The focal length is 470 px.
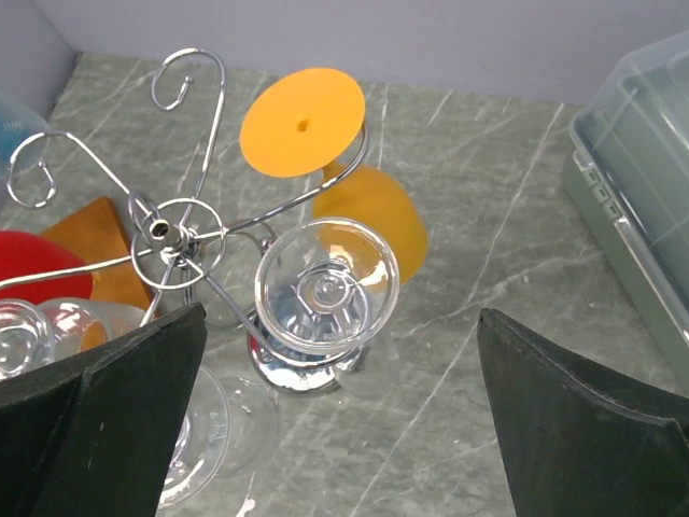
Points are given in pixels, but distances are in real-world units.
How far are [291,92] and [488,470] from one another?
0.429 metres

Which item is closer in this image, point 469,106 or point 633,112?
point 633,112

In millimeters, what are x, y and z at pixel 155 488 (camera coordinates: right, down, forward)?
(-46, 56, 115)

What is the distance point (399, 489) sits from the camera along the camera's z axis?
500mm

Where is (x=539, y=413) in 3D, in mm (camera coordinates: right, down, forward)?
(41, 32, 96)

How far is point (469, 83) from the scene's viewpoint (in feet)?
2.084

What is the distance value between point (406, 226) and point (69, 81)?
0.725 metres

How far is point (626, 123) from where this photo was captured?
16.12 inches

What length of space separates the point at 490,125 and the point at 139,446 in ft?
2.014

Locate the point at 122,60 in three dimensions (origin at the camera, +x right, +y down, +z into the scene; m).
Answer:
(-0.370, -0.329, 0.780)

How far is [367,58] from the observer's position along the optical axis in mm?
646

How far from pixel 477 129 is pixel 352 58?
20.1 centimetres

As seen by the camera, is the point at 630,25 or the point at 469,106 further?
the point at 469,106

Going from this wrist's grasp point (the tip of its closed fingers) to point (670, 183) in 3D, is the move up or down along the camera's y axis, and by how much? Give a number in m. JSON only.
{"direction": "up", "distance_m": 0.081}

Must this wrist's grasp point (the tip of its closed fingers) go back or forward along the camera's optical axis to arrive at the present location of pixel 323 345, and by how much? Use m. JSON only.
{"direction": "forward", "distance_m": 0.069}

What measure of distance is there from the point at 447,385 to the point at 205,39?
0.598m

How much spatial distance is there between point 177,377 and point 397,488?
443 millimetres

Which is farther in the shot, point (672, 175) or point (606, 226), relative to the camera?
point (606, 226)

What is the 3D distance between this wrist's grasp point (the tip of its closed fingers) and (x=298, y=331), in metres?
0.078

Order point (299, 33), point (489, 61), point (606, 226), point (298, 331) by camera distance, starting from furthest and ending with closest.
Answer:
point (299, 33) → point (489, 61) → point (606, 226) → point (298, 331)

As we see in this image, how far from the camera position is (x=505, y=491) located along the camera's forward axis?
48.2cm

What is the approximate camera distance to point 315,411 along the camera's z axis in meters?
0.541

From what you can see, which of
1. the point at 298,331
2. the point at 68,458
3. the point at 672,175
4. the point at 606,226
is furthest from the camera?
the point at 606,226

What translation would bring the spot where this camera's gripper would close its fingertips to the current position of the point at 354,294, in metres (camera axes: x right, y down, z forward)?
(0.007, 0.000, 0.079)

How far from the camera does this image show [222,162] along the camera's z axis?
0.678 m

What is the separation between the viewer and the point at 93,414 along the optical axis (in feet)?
0.289

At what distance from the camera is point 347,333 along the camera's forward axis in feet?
0.720
